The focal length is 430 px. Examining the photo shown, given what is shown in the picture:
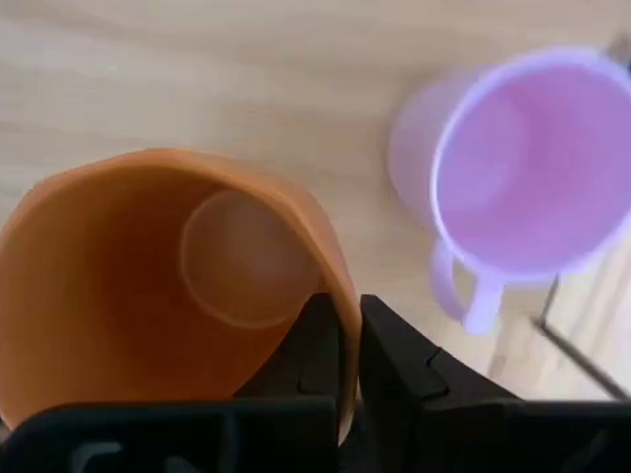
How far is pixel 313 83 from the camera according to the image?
232mm

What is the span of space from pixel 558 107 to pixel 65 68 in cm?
24.2

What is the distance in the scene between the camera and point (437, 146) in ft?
0.495

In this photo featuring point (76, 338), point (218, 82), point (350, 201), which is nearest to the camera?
point (76, 338)

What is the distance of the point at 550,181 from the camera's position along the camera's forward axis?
0.700ft

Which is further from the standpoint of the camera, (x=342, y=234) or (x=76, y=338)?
(x=342, y=234)

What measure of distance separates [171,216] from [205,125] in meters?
0.099

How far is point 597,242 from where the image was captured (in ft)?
0.563

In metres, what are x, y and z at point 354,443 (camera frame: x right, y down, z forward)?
(0.028, 0.147, 0.300)

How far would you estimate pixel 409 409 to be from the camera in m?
0.066

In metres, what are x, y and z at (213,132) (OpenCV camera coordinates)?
(-0.056, -0.058, 0.235)

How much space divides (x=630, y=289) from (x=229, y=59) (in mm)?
342

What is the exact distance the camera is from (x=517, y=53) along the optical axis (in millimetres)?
236

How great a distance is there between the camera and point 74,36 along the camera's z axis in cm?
21.4

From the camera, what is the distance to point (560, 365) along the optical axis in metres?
0.351

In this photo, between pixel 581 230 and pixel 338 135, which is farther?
pixel 338 135

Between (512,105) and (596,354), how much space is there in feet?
0.815
